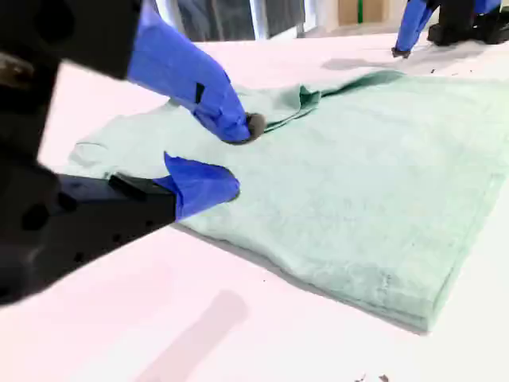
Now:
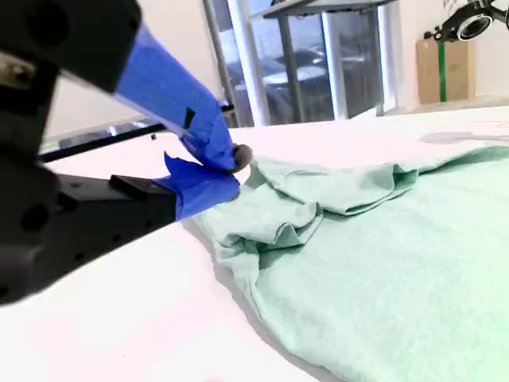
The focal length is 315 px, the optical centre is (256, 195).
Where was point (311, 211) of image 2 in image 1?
hidden
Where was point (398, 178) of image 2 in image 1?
[304, 99]
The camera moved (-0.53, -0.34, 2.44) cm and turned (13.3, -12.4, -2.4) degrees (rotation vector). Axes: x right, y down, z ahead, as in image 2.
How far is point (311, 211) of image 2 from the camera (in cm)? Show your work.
Same point in image 1: hidden, so can't triangulate
Depth by eye: about 19.6 cm
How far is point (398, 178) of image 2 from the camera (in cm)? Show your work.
Same point in image 1: (304, 99)
Lens distortion: small
Without the rotation = (304, 99) rotated by (-13.3, 12.4, 2.4) degrees = (376, 175)
Disparity in x = 376 - 398 = -22 px
Pixels from centre = 376 - 256 = 120 px
Depth = (focal length * move right - pixels from centre * move ahead) / disparity = (315 * (-0.53) - 120 * 2.44) / (-22) = (-166.95 - 292.8) / (-22) = -459.75 / (-22) = 20.9 cm
